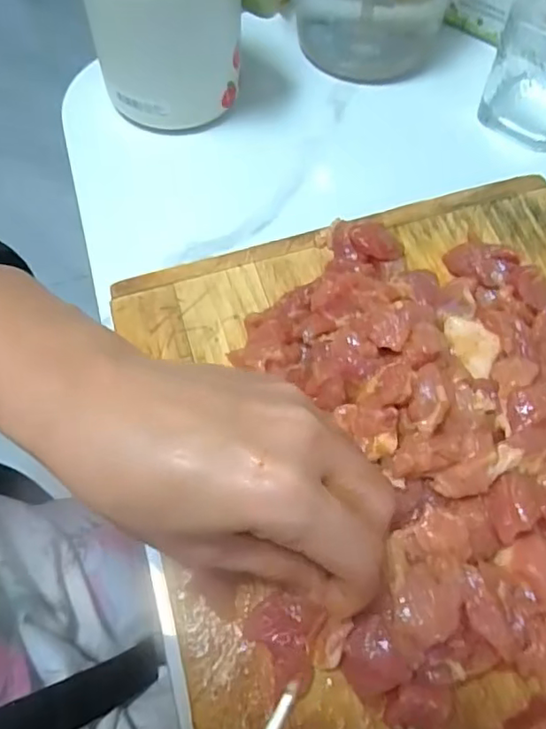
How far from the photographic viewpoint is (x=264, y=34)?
1.475ft

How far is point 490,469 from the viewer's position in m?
0.23

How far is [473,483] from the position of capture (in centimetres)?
22.6

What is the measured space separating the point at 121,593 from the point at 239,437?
0.35 meters

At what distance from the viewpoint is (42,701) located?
14.37 inches

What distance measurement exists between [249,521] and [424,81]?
0.39 meters

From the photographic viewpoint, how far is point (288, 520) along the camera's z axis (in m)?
0.17

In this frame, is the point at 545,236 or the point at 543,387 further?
the point at 545,236

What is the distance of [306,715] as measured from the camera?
219 millimetres

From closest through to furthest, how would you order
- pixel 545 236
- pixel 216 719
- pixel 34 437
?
pixel 34 437 → pixel 216 719 → pixel 545 236

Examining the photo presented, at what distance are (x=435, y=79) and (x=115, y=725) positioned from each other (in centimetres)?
52.8

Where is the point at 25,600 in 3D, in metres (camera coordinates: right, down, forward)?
(-0.172, 0.162, 0.399)

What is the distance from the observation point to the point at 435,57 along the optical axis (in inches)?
17.03

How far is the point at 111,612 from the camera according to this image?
453 millimetres

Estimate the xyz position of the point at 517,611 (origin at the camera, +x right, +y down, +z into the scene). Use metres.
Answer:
(0.095, 0.095, 0.226)

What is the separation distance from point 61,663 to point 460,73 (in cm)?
51.1

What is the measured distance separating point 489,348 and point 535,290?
5.4 centimetres

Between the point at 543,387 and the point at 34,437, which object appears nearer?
the point at 34,437

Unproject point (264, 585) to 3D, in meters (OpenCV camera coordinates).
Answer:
(-0.004, 0.090, 0.238)

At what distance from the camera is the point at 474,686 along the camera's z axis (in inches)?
9.00

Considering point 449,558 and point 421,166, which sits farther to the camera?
point 421,166

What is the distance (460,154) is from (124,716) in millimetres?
495

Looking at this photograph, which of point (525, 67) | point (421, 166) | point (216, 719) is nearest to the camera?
point (216, 719)
